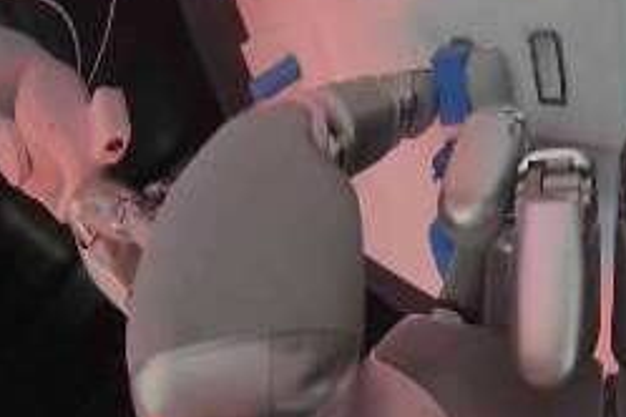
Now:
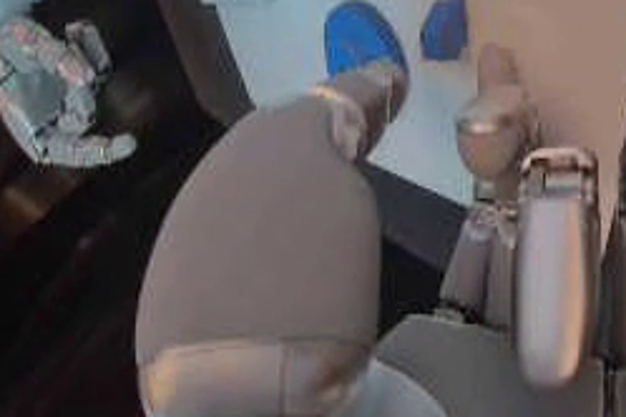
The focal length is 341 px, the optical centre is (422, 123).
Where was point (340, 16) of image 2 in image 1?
[450, 229]
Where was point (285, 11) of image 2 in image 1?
[380, 189]
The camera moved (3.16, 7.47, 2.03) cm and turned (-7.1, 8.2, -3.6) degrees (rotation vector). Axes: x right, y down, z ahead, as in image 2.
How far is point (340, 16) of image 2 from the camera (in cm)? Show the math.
In image 1: (450, 229)
Lens distortion: too large to triangulate
Depth by eye ≈ 18.6 cm
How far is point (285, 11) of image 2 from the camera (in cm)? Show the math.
In image 1: (380, 189)
Lens distortion: too large to triangulate
Depth by eye ≈ 24.4 cm
